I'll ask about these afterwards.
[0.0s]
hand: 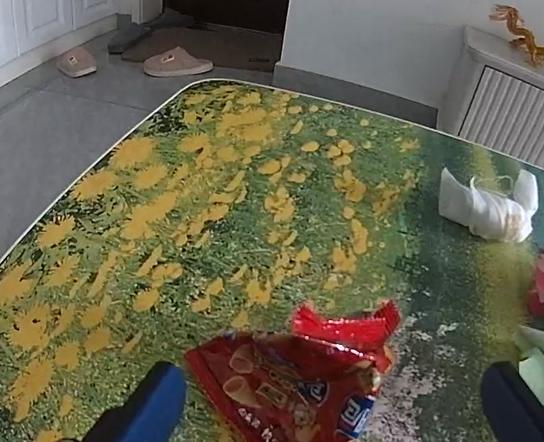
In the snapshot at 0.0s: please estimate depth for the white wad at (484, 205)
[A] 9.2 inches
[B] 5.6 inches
A
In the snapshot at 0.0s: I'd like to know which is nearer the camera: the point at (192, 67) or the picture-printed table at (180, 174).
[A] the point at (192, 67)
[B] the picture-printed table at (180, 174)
B
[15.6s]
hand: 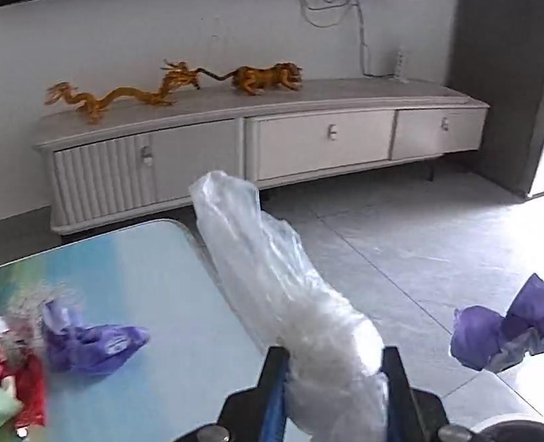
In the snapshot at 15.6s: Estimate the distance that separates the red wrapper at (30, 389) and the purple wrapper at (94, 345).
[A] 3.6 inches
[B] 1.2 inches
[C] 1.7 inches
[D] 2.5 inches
D
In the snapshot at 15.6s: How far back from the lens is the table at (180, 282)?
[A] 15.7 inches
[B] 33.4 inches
A
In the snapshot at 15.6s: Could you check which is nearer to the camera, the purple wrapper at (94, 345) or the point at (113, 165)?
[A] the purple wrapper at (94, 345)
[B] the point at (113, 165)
A
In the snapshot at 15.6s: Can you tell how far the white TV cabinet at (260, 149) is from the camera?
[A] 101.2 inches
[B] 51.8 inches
B
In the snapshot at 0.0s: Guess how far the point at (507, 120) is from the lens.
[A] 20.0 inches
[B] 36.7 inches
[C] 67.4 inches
B
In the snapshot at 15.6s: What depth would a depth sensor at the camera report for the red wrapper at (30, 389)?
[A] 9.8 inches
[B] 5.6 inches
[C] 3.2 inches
A
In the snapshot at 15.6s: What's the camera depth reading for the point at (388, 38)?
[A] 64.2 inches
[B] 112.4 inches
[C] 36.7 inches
A
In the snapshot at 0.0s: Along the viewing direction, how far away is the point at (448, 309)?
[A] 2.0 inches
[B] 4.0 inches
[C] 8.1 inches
C
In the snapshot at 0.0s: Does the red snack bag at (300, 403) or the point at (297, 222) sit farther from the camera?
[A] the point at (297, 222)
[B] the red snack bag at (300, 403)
A
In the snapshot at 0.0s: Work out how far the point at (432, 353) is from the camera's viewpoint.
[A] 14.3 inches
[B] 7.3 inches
B
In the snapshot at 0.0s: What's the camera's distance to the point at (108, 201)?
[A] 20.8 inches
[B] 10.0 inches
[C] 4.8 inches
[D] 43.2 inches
B
